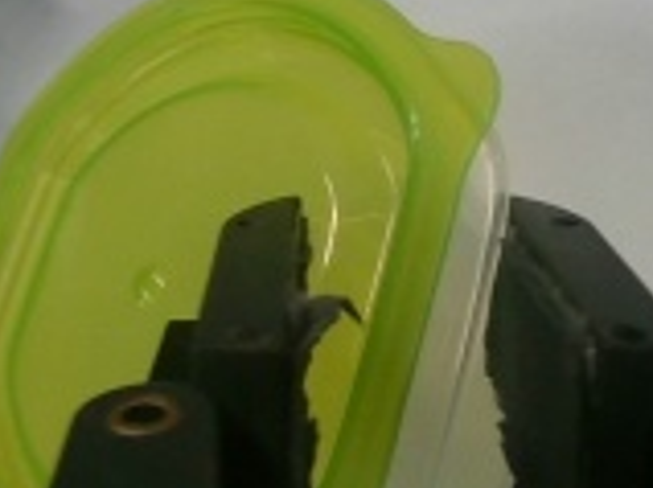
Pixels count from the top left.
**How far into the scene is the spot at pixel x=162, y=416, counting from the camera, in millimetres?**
72 mm

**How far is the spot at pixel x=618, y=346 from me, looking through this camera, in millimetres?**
74 mm

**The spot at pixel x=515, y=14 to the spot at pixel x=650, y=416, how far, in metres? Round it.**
0.13 m

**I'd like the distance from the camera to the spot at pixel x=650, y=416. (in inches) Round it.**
3 in

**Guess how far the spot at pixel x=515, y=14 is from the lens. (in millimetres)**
185 mm

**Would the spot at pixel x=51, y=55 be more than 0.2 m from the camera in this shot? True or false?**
true

